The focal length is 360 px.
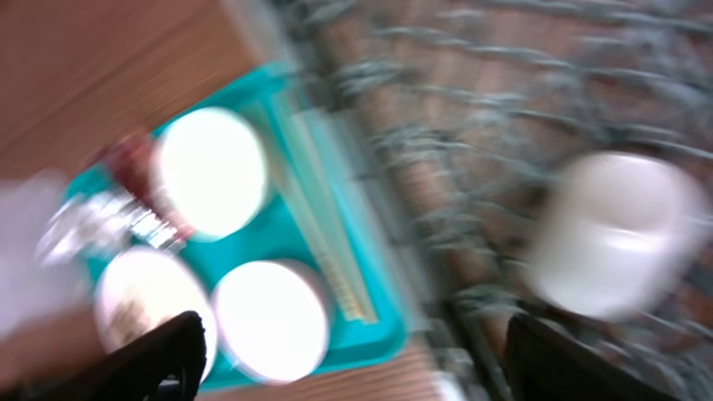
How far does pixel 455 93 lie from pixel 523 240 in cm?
13.0

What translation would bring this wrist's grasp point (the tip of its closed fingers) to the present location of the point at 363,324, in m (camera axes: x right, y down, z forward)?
(0.011, 0.090, 0.265)

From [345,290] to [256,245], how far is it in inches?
4.33

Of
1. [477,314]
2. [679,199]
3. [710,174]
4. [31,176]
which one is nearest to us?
[679,199]

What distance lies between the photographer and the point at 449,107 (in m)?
0.29

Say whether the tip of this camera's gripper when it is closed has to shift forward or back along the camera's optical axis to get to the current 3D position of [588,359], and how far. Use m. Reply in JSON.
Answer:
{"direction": "back", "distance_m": 0.027}

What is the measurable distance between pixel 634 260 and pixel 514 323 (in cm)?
13.2

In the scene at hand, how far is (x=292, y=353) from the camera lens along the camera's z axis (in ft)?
1.11

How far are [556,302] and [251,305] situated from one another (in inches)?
10.24

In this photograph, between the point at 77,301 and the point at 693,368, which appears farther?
the point at 77,301

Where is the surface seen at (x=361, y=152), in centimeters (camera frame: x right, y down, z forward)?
(0.6, -3.4, 26.0)

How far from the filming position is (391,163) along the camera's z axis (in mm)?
309

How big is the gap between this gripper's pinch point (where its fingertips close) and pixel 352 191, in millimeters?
145

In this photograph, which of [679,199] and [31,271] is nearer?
[679,199]

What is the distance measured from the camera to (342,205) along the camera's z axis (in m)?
0.35

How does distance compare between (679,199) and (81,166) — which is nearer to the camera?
(679,199)

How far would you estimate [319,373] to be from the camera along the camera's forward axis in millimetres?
391

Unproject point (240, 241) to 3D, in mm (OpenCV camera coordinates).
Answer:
(-125, 46, 398)

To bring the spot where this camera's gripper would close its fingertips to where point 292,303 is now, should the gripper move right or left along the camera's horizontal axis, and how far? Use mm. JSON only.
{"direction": "left", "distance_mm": 56}

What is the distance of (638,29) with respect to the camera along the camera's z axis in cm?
23.6

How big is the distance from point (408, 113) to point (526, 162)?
101 millimetres

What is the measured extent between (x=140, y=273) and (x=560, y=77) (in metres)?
0.49

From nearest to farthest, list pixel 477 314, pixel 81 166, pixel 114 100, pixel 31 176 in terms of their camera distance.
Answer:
pixel 477 314 → pixel 114 100 → pixel 81 166 → pixel 31 176

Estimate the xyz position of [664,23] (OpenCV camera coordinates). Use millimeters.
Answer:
(198, -111, 228)

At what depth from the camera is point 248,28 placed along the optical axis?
35.8cm

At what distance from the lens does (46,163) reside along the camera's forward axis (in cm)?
50.4

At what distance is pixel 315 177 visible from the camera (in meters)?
0.35
